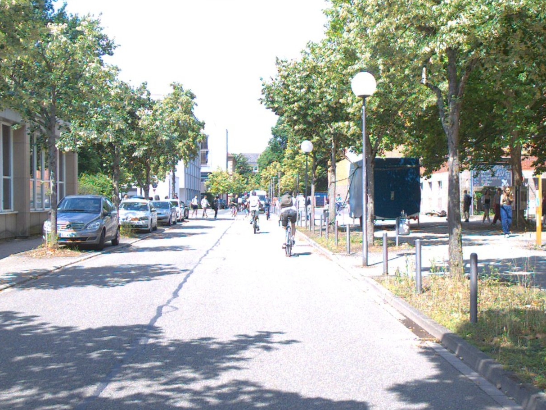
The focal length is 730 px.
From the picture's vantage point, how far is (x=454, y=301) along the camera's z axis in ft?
32.3

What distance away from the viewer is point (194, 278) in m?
13.9

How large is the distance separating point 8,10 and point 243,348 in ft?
23.4

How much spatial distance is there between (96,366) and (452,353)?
11.5ft

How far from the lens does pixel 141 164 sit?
39.4 meters

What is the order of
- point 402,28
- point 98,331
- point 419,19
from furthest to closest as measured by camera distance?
point 402,28, point 419,19, point 98,331

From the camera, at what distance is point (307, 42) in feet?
101

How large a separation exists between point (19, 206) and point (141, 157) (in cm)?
1031

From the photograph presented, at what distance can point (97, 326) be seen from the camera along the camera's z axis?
8.84 m

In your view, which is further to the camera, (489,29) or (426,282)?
(426,282)

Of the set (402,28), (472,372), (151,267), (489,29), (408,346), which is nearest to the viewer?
(472,372)

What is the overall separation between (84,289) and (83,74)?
8.76m

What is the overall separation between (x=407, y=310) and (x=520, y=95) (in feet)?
57.2

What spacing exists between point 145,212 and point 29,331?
24.6 metres

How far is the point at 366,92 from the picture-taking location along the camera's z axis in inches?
633

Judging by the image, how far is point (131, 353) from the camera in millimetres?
7195

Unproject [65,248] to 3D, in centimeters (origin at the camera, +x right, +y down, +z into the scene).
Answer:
(-601, 120, 2100)

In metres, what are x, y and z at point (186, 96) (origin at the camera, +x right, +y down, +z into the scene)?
(-6.27, -7.48, 52.53)

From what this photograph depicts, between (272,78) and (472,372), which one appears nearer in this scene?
(472,372)

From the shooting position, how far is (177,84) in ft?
172

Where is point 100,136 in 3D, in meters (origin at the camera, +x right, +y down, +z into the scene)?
(-6.38, -2.40, 26.80)

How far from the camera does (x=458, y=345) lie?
753 cm

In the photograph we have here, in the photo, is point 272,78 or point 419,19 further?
point 272,78
